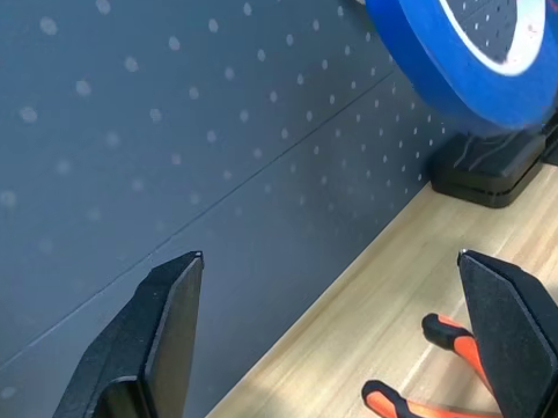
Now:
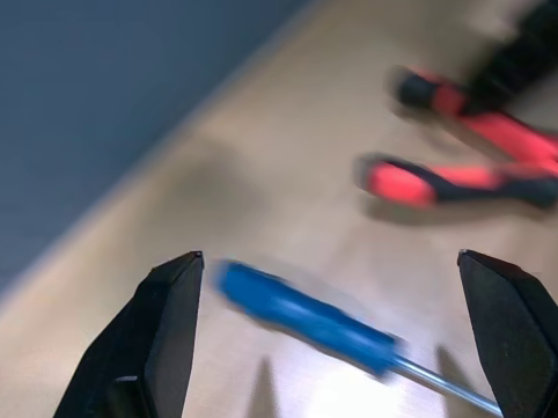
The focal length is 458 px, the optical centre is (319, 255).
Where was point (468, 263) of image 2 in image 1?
on the gripper
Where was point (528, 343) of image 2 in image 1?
on the gripper
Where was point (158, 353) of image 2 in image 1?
on the gripper
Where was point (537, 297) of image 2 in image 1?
on the gripper
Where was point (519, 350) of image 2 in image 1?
on the gripper
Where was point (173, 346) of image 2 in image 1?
on the gripper
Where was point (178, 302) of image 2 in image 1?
on the gripper
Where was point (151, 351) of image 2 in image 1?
on the gripper
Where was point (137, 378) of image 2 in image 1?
on the gripper
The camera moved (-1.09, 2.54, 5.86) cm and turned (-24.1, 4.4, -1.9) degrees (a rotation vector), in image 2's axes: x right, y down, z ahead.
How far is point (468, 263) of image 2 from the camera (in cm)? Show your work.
In image 1: it moves with the camera, so can't triangulate
Depth by eye ≈ 12.6 cm
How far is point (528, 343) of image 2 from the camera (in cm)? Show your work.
In image 1: it moves with the camera, so can't triangulate
Depth by eye ≈ 9.3 cm
